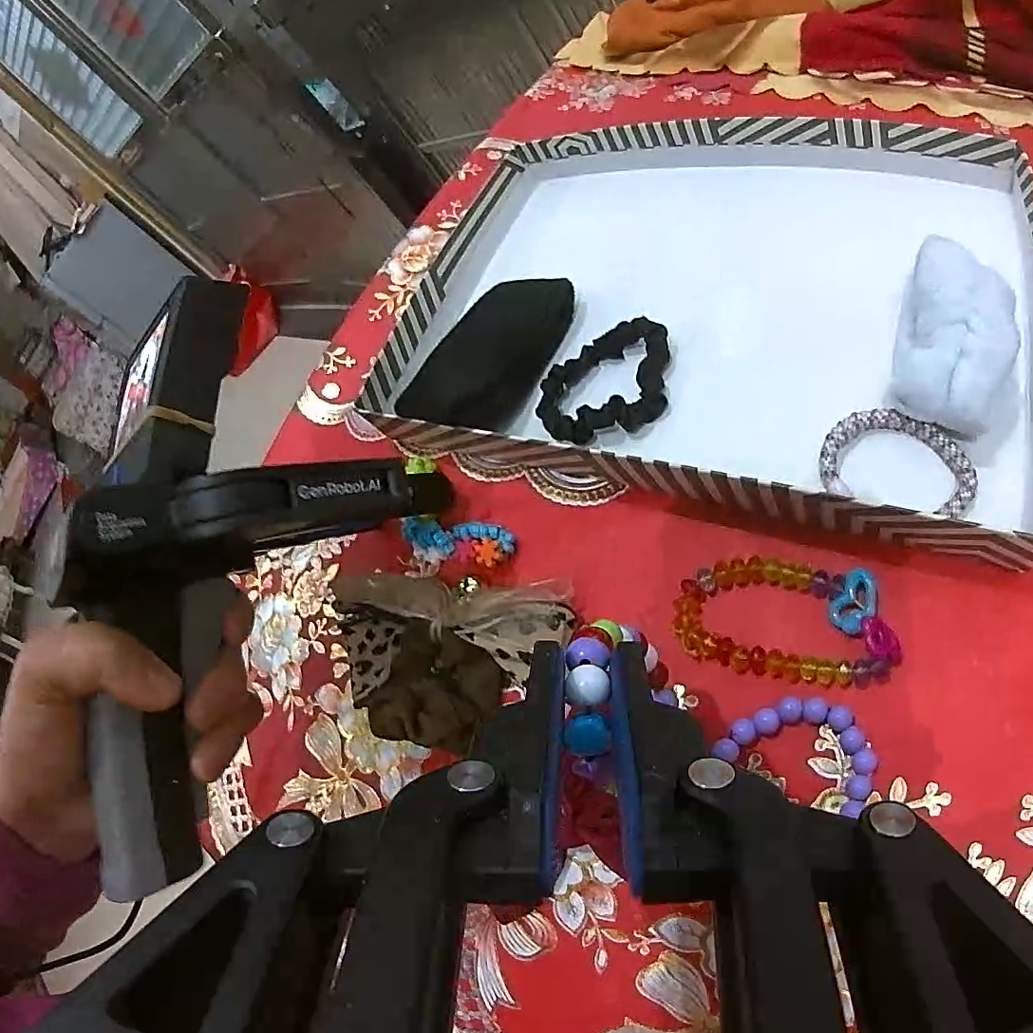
Q1. Quick one: depth of the striped tray in inches? Round it. Answer in a sentence.
A1. The striped tray appears at a camera distance of 9 in.

Q2. Give me the width of the black pouch, please. (Unit: inches) Round it. Answer in a sentence.
A2. A gripper closing on the black pouch needs an opening of about 2 in.

Q3. From this photo, how wide is the black scrunchie in inches? Round it. Answer in a sentence.
A3. The breadth of the black scrunchie is about 3 in.

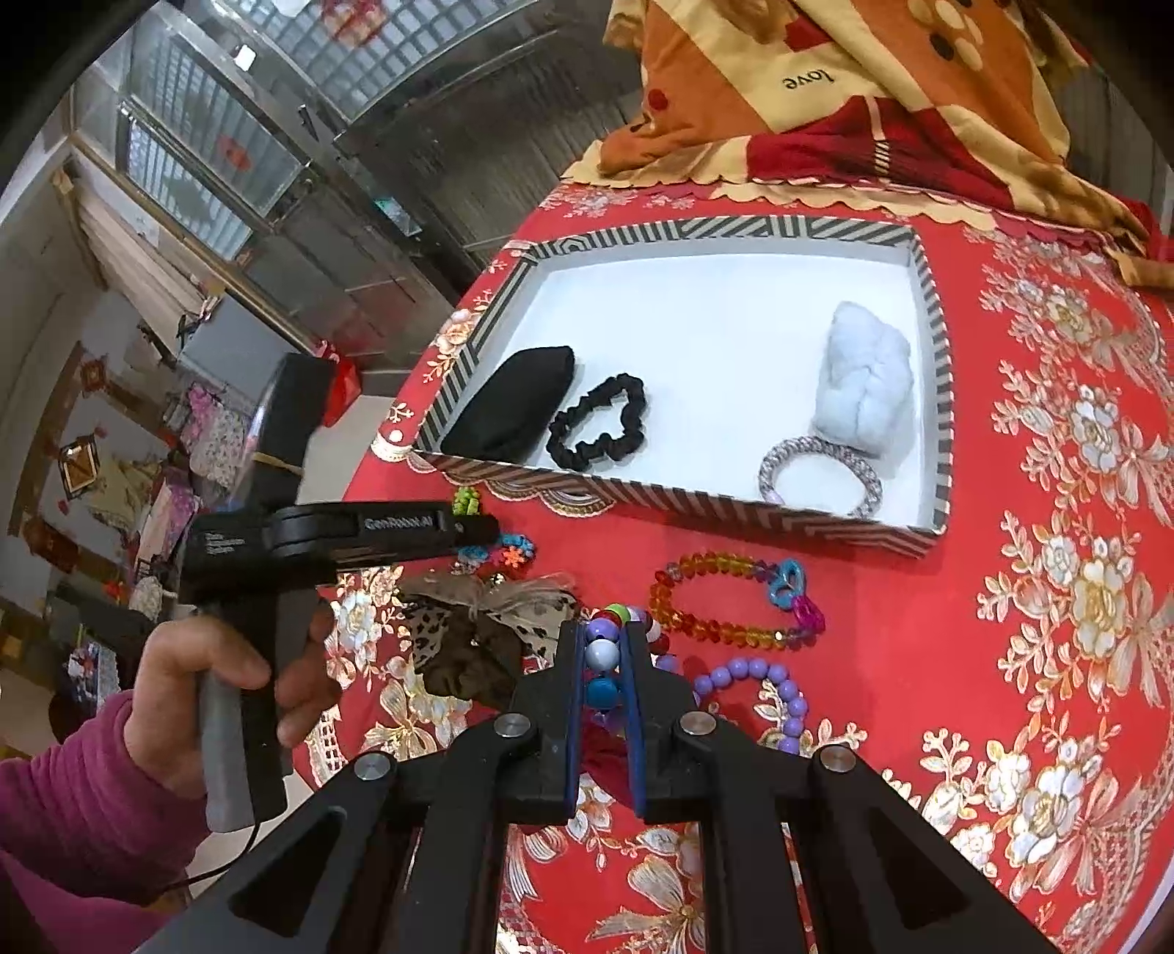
Q4. Quick one: depth of the black pouch in inches? Round it. Answer in a sentence.
A4. The black pouch appears at a camera distance of 11 in.

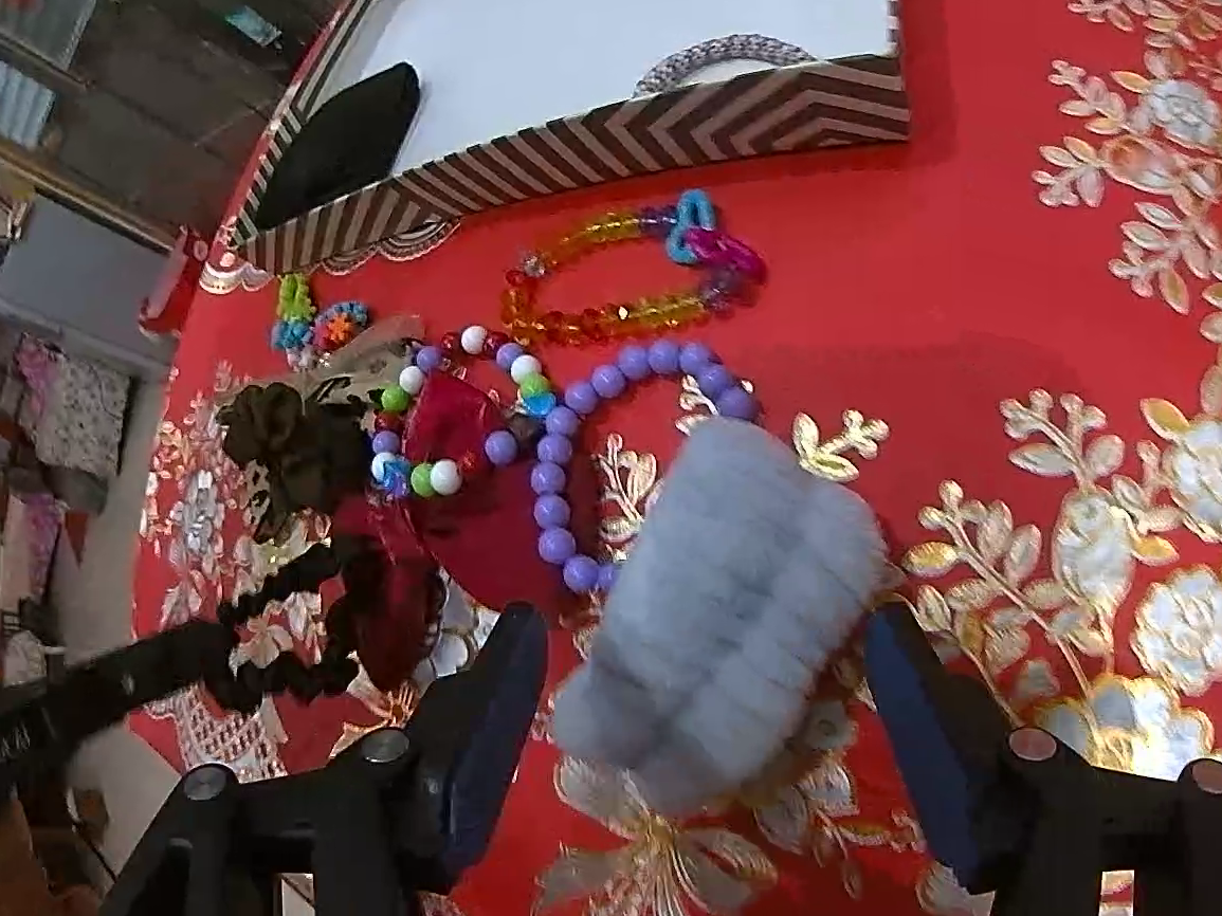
Q5. Quick one: depth of the fluffy grey scrunchie in inches? Round it. Answer in a sentence.
A5. The fluffy grey scrunchie appears at a camera distance of 5 in.

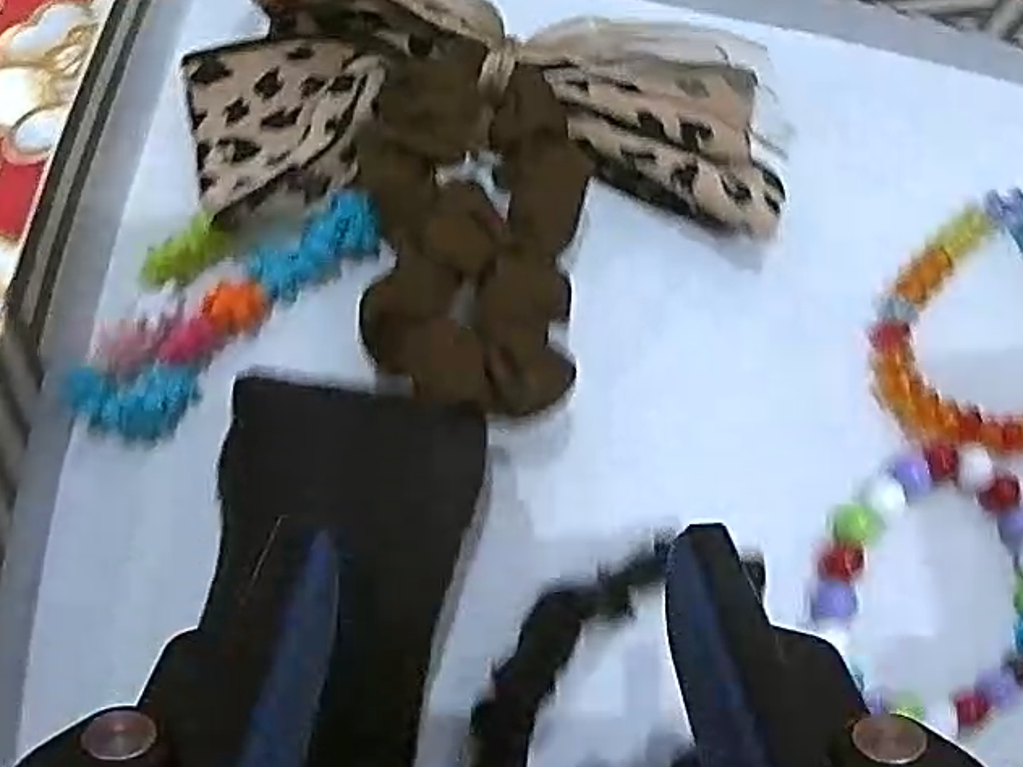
Q6. Quick one: depth of the leopard bow in inches? Round it. Answer in a sentence.
A6. The leopard bow appears at a camera distance of 8 in.

